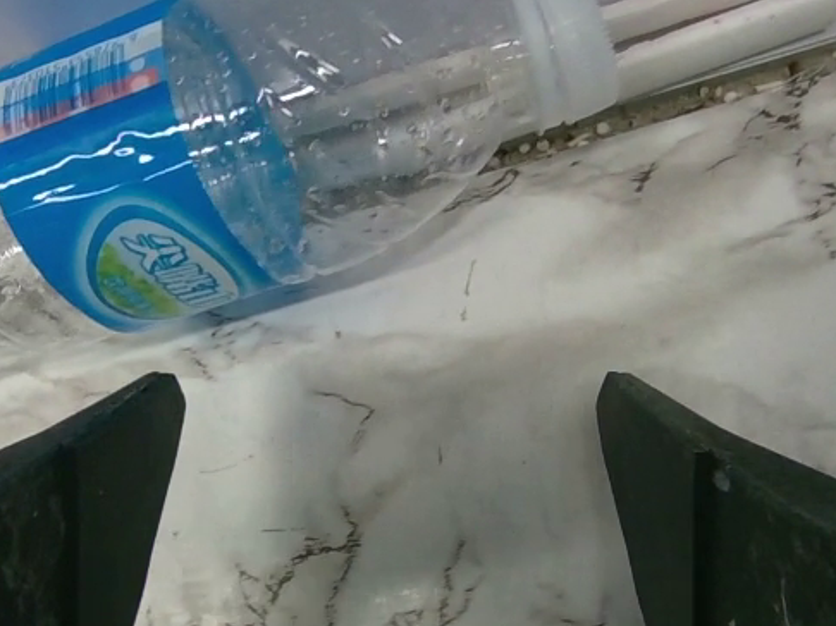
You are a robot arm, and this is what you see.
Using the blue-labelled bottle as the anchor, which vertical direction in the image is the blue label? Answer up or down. down
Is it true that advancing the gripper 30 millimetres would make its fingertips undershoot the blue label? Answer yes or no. no
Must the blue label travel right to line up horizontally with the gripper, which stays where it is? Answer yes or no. yes
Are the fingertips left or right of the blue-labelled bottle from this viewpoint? right
